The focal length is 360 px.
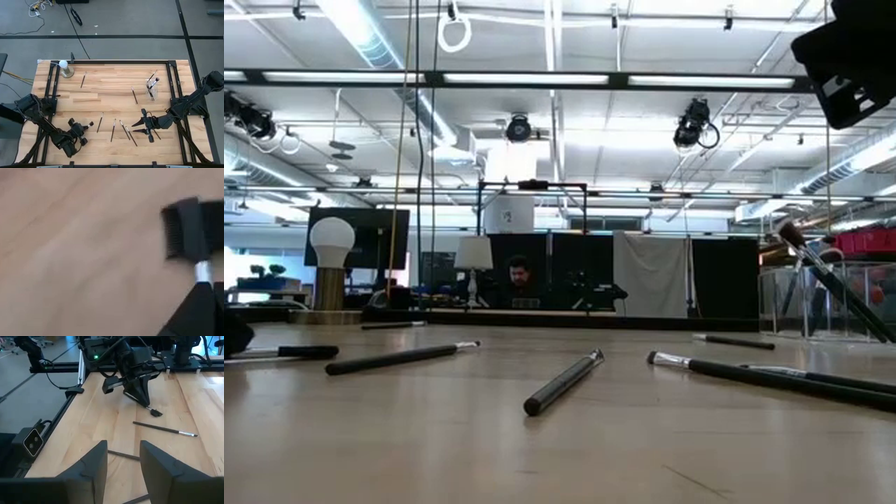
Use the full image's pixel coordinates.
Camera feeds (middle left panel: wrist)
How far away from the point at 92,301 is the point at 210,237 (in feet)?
0.151

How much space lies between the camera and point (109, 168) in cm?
15.3

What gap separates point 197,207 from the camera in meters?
0.130

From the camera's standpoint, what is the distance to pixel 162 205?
13.9 centimetres

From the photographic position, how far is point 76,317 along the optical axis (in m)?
0.121

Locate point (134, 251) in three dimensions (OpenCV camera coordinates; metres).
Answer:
(0.008, 0.000, 0.131)

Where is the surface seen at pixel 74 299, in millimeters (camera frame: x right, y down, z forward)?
(-12, 16, 124)

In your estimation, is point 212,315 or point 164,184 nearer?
point 212,315

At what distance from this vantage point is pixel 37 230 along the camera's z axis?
14.1 centimetres

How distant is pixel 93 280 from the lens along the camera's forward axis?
127 mm

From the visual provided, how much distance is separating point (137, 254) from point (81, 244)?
2.1cm

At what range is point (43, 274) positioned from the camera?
13.0cm

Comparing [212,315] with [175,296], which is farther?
[175,296]

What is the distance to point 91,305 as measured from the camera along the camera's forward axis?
12.2cm

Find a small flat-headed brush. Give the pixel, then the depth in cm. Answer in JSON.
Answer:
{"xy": [197, 230], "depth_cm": 12.6}

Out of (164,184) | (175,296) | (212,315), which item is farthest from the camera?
(164,184)

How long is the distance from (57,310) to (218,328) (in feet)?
0.192

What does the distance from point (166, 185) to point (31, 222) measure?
0.053 metres
